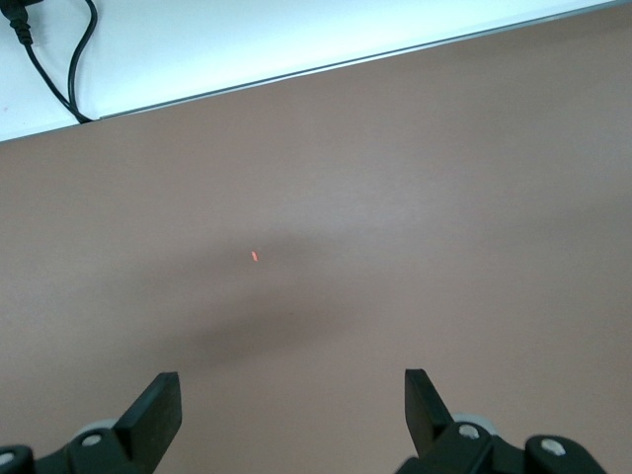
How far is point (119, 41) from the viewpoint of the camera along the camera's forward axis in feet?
1.463

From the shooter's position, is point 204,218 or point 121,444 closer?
point 121,444

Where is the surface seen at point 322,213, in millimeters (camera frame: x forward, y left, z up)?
(451, -5, 29)

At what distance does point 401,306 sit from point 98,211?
373mm

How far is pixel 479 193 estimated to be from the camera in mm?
456

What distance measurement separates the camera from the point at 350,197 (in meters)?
0.452

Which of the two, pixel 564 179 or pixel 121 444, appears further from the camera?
pixel 564 179

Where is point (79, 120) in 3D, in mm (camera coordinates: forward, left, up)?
(447, 282, 139)

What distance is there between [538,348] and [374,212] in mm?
257

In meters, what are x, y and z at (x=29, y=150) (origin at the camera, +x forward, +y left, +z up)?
(0.443, 0.339, 0.103)

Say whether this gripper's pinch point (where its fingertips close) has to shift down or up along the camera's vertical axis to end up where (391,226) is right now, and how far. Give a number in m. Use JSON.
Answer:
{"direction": "up", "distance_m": 0.074}

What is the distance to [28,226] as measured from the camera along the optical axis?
442 millimetres

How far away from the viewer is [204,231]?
447 millimetres

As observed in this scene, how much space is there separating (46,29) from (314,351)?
491 millimetres

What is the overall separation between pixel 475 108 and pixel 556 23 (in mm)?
146

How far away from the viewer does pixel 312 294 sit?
45.0 centimetres

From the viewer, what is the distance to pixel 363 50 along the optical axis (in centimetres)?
45.4

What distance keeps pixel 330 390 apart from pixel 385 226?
0.670ft

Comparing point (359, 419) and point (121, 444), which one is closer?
point (121, 444)

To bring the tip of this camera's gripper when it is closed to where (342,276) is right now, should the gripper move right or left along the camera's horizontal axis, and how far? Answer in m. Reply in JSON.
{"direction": "right", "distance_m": 0.039}

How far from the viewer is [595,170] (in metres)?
0.461

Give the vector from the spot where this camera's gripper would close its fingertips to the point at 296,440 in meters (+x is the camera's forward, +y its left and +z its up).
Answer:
(0.284, 0.015, -0.179)

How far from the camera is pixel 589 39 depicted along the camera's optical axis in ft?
1.515

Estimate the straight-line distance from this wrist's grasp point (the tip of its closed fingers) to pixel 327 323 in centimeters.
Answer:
29.0

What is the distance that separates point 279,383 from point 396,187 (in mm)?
270
